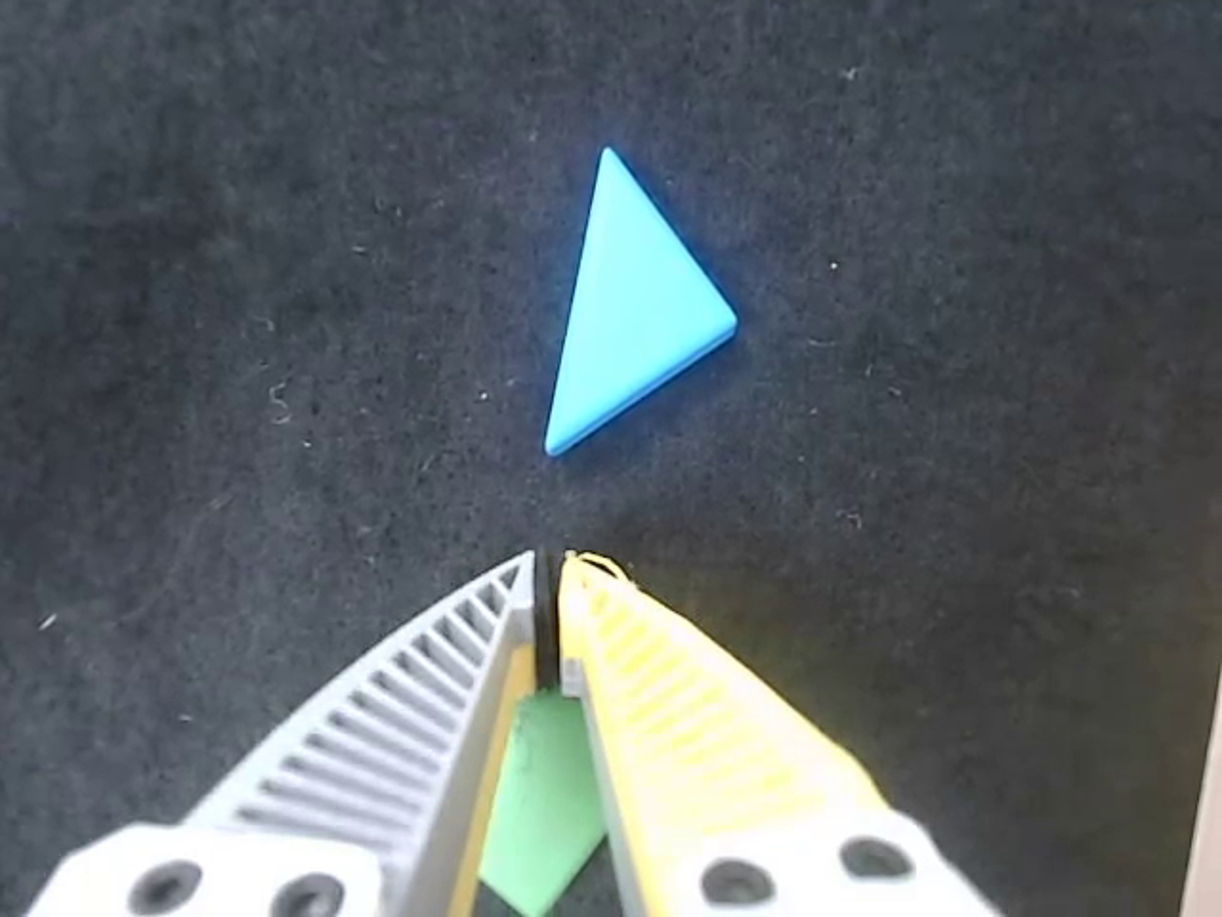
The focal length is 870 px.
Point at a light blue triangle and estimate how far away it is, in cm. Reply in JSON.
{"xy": [631, 304], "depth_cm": 12.6}
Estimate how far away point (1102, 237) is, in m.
0.130
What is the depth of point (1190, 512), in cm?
12.6
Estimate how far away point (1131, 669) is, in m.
0.125
